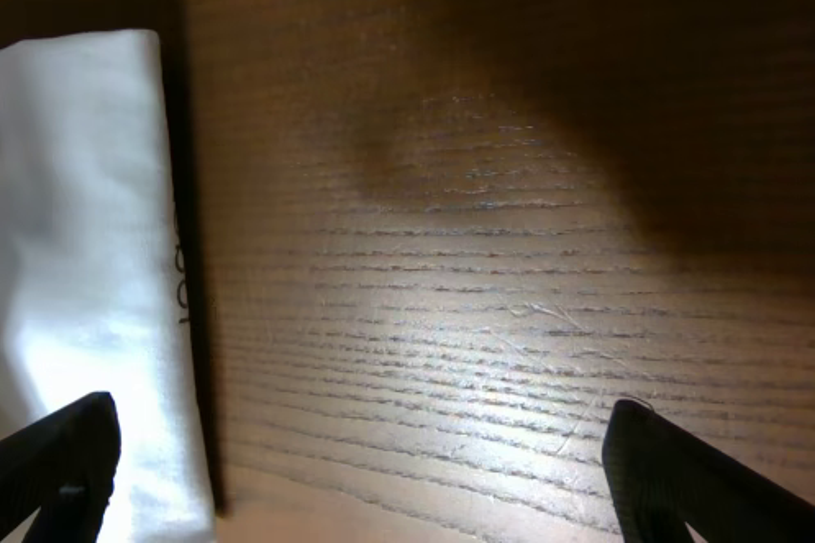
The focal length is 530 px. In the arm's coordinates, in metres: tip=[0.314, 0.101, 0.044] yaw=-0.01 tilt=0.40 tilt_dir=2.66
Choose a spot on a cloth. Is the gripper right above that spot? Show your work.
Cloth: pixel (12, 312)
Where the gripper would land: (436, 325)
Error right in the image ≈ -0.152 m
Error up in the image ≈ -0.014 m (measured parallel to the ground, though from here the point appears above the landing spot)
Image right, in the arm's axes = (cos(yaw), sin(yaw)) = (cos(-0.01), sin(-0.01)) = (1.000, -0.010)
Image up, in the arm's axes = (-sin(yaw), cos(yaw)) = (0.010, 1.000)
Move = error right * image right + error up * image up = -0.152 * (1.000, -0.010) + (-0.014) * (0.010, 1.000) = (-0.152, -0.012) m
New position = tip + move = (0.314, 0.101) + (-0.152, -0.012) = (0.162, 0.089) m
Distance to move = sqrt((-0.152)^2 + (-0.012)^2) = 0.152 m
Lined up (within 0.02 m)? 0.152 >= 0.02, so no
